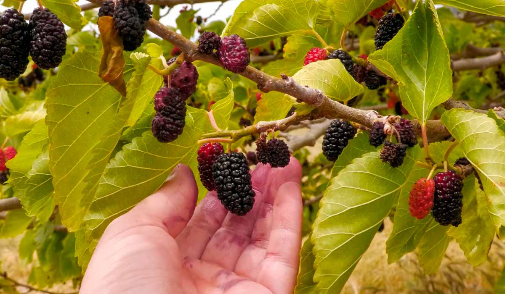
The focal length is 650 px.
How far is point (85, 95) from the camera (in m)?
0.265
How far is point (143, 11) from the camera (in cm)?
24.1
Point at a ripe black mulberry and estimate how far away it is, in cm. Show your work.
Pixel: (234, 183)
Endpoints: (226, 153), (242, 215)
Apparent span = √((242 - 226)² + (215 - 153)²) = 64 px
Actual span ≈ 2.9 cm
Depth = focal length × actual span / apparent span = 650 × 2.9 / 64 = 29.5 cm
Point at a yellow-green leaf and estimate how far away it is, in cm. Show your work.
Pixel: (329, 80)
Endpoints: (300, 69), (363, 91)
Apparent span = √((363 - 300)² + (91 - 69)²) = 67 px
Actual span ≈ 3.1 cm
Depth = focal length × actual span / apparent span = 650 × 3.1 / 67 = 30.1 cm
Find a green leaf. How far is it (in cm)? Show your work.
Pixel: (79, 131)
Endpoints: (71, 228), (85, 52)
Apparent span = √((85 - 71)² + (228 - 52)²) = 177 px
Actual span ≈ 7.3 cm
Depth = focal length × actual span / apparent span = 650 × 7.3 / 177 = 26.8 cm
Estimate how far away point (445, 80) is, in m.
0.293
